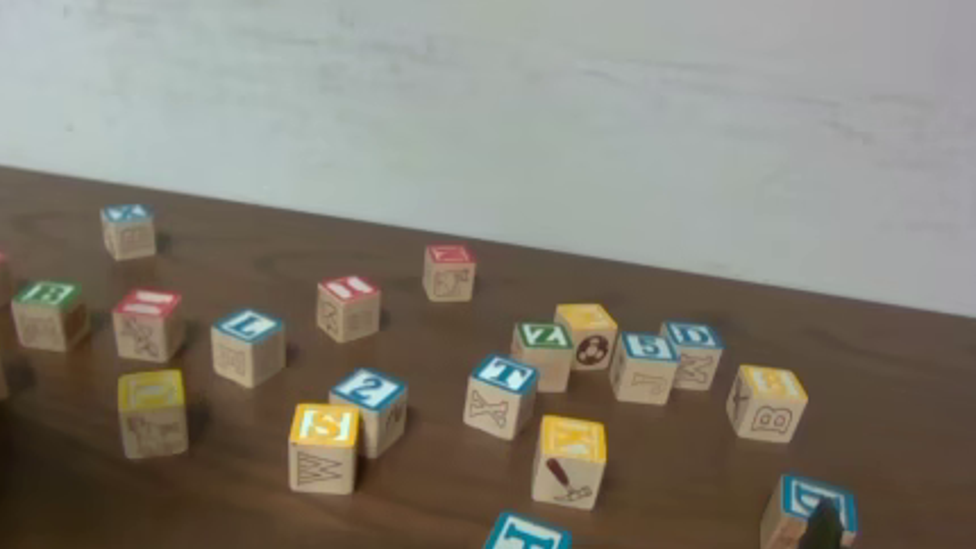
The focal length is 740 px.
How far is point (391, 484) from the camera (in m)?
0.36
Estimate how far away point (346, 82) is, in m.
0.58
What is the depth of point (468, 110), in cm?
57.1
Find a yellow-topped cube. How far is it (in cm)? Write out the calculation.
Location: (570, 463)
Edges: (562, 505), (577, 420)
Size in pixels = √((577 − 562)² + (505 − 420)²) = 86 px
True size ≈ 4.1 cm
Distance from the camera = focal length × true size / size in pixels = 740 × 4.1 / 86 = 35.3 cm
